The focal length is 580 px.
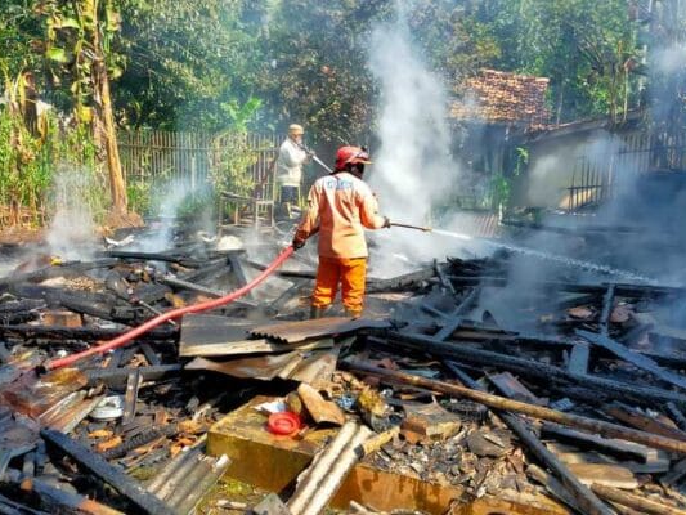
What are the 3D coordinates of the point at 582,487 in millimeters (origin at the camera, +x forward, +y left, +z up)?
(3413, -1423, -1366)

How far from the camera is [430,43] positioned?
70.4ft

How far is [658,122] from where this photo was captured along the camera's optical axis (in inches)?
698

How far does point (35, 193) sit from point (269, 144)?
7.81m

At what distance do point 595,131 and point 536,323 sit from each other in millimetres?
16921

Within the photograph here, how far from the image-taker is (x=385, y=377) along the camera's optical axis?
194 inches

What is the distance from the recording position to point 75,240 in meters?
12.2

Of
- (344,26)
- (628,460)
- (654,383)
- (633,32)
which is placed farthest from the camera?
(633,32)

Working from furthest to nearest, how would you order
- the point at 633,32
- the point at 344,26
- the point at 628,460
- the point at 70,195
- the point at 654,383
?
the point at 633,32 → the point at 344,26 → the point at 70,195 → the point at 654,383 → the point at 628,460

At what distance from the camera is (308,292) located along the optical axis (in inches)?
338

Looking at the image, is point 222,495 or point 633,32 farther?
point 633,32

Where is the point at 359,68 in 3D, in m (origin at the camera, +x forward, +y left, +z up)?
(20.64, -0.60, 6.76)

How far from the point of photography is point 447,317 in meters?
7.20

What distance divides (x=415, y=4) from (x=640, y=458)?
20.7 m

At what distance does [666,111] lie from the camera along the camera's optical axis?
1752 centimetres

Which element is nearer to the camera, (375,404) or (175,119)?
(375,404)

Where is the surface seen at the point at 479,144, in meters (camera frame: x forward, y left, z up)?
(23.94, -5.68, 4.69)

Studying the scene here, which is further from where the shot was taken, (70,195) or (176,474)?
(70,195)

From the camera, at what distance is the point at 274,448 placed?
398cm

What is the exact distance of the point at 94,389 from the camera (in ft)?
16.7

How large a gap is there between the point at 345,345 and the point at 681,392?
118 inches

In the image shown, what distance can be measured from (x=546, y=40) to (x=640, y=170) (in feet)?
67.2

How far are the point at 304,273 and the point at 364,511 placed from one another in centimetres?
559
